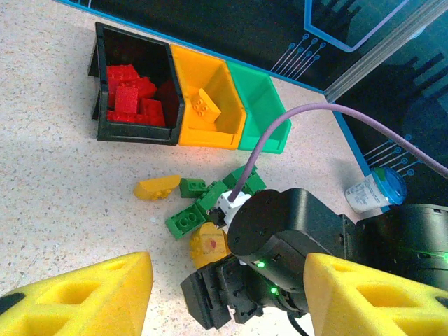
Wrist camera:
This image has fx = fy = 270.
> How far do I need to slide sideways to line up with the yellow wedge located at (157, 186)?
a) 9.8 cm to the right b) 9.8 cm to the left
b
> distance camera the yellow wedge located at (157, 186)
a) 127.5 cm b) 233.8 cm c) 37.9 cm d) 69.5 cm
c
